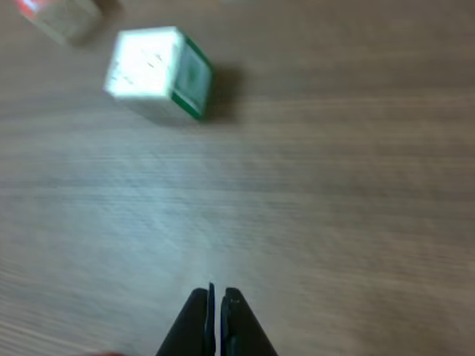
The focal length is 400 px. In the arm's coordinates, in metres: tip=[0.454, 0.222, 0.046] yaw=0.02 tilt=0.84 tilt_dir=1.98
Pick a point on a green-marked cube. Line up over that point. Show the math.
Green-marked cube: at (159, 83)
Going straight down, the gripper lands at: (280, 304)
Gap right in the image ≈ -0.037 m
Gap up in the image ≈ 0.083 m
Image right, in the arm's axes = (cos(yaw), sin(yaw)) = (cos(0.02), sin(0.02)) = (1.000, 0.020)
Image up, in the arm's axes = (-sin(yaw), cos(yaw)) = (-0.020, 1.000)
Move = gap right · image right + gap up · image up = -0.037 · (1.000, 0.020) + 0.083 · (-0.020, 1.000) = (-0.039, 0.082) m
Target = tip + move = (0.454, 0.222) + (-0.039, 0.082) = (0.415, 0.304) m
Distance to move = √((-0.039)² + 0.082²) = 0.091 m
Lined up to begin with (within 0.02 m)? 0.091 ≥ 0.02, so no
